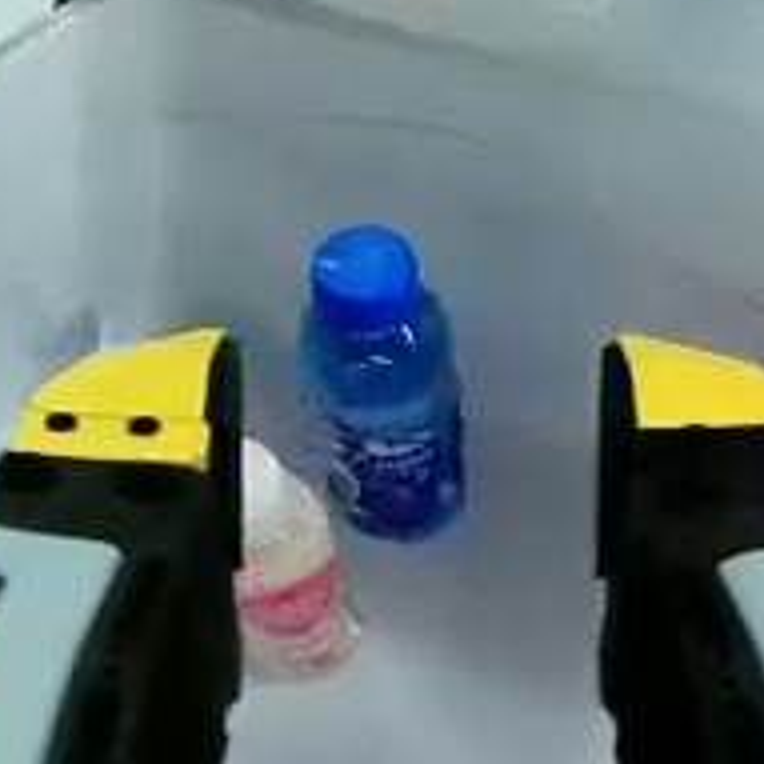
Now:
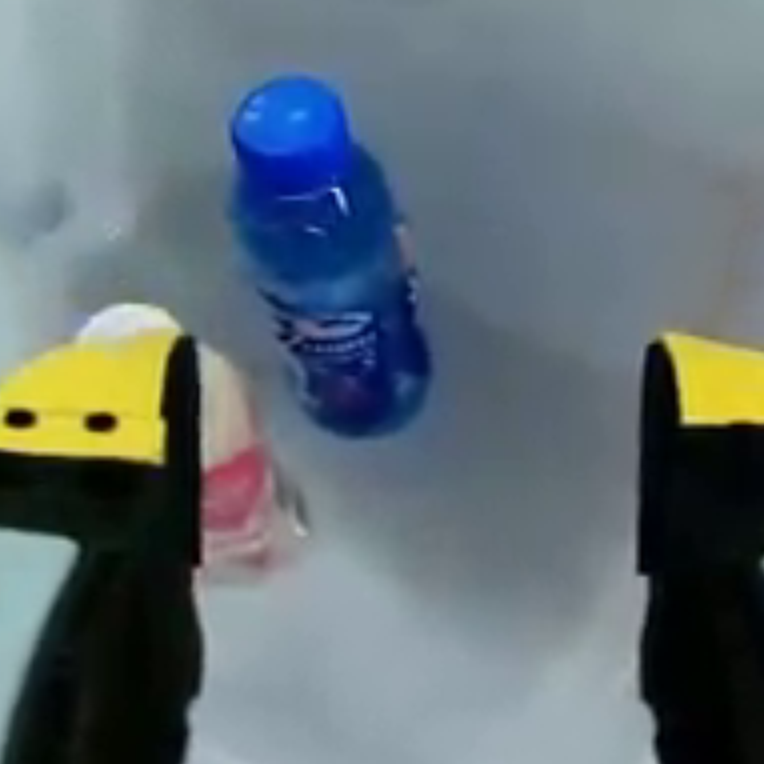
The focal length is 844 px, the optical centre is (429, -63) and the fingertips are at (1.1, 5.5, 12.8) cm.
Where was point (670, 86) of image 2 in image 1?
[698, 218]
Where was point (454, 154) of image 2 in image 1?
[490, 281]
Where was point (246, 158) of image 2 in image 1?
[322, 297]
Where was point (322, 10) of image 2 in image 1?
[362, 151]
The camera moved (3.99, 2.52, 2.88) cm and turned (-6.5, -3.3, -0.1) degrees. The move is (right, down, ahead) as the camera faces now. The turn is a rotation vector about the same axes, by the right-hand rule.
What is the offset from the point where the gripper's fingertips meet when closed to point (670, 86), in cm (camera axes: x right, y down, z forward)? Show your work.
Match in image 1: (698, 218)
Lens distortion: too large to triangulate
Depth ≈ 29.5 cm
Right of the camera ≈ 8.8 cm
Down from the camera ≈ 5.4 cm
Offset = (right, down, depth) - fingertips = (8.8, 5.4, 29.5) - (1.1, 5.5, 12.8) = (7.7, -0.1, 16.7) cm
Is that point where the fingertips would close? no
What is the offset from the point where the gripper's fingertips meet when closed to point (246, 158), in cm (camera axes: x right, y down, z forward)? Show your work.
Match in image 1: (322, 297)
Lens distortion: large, but it mostly cancels out here
Corrected for the turn = (322, 297) rotated by (6.5, 3.3, 0.1) degrees = (374, 187)
Shift in x = 374 - 246 = 128 px
Pixels from centre = 374 - 429 = -55 px
Depth = (focal length × move right - pixels from centre × move ahead) / shift = (844 × 3.99 - (-55) × 2.88) / 128 = (3367.56 - (-158.4)) / 128 = 3525.96 / 128 = 27.5 cm
Right of the camera ≈ -6.2 cm
Down from the camera ≈ 7.5 cm
Offset = (right, down, depth) - fingertips = (-6.2, 7.5, 27.5) - (1.1, 5.5, 12.8) = (-7.3, 2.0, 14.7) cm
Is that point where the fingertips would close? no
